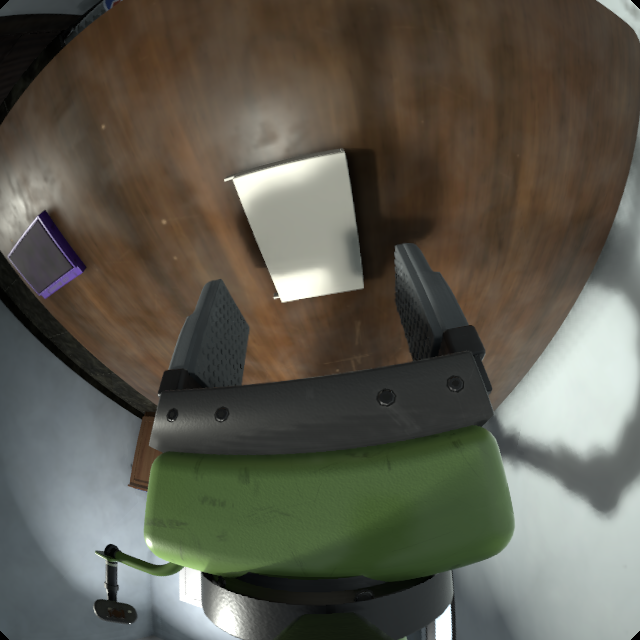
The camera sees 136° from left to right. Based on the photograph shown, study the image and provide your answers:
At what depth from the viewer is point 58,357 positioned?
1.472 m

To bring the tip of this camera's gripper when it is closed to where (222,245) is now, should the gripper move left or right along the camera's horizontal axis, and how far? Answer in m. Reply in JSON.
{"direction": "left", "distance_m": 0.060}

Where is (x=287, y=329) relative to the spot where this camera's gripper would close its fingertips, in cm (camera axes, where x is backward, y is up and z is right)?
(-10.0, -2.3, -2.5)

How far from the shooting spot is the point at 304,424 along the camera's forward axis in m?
0.061

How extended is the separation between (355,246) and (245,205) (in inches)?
2.71

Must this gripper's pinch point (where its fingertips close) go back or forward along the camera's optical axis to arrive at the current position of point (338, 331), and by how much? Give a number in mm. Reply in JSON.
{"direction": "forward", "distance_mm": 105}

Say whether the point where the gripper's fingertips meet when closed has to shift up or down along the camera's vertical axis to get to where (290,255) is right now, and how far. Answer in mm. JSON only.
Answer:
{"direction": "up", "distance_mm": 25}

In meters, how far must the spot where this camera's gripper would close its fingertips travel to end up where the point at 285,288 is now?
0.055

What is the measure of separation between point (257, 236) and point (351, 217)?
2.18 inches

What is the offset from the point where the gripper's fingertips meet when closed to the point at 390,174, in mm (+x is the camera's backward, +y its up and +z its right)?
(-2, 67, 43)

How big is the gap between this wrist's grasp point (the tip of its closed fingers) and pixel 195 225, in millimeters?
90

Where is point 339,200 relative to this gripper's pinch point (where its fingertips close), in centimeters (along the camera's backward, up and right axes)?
(-0.4, 5.0, 1.4)

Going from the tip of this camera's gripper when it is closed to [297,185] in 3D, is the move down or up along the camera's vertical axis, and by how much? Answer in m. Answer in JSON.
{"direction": "up", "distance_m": 0.055}

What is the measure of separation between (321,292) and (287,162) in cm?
9.1

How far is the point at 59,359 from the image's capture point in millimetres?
1481

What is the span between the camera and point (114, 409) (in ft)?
6.609

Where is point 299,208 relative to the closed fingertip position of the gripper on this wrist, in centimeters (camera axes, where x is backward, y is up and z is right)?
(-0.7, 4.6, -0.8)

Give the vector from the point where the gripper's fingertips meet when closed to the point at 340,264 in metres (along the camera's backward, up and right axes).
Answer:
(-0.037, 0.021, 0.016)

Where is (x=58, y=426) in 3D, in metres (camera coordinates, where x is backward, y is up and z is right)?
(-1.314, -0.864, -2.122)

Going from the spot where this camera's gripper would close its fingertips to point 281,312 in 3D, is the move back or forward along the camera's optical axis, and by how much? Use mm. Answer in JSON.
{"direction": "forward", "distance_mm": 83}
